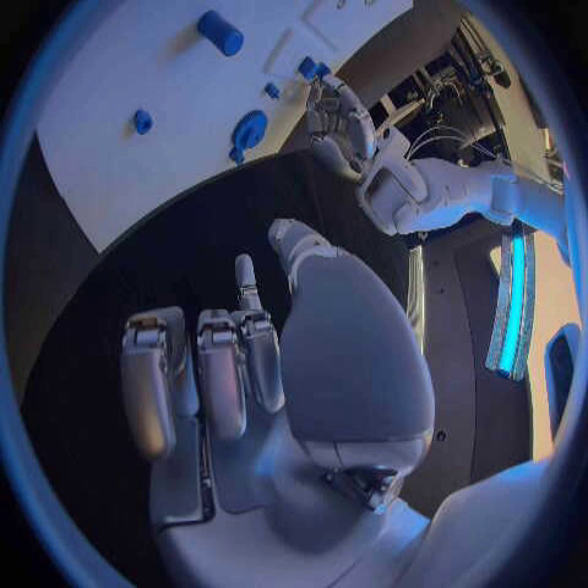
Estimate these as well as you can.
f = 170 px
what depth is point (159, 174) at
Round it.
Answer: 14 cm
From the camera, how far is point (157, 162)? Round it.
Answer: 12 cm
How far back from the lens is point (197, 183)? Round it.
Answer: 22 cm
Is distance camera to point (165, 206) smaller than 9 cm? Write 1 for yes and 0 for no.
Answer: 0
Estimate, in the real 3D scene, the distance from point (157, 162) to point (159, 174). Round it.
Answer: 2 cm
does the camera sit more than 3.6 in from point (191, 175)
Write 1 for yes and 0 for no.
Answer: 1
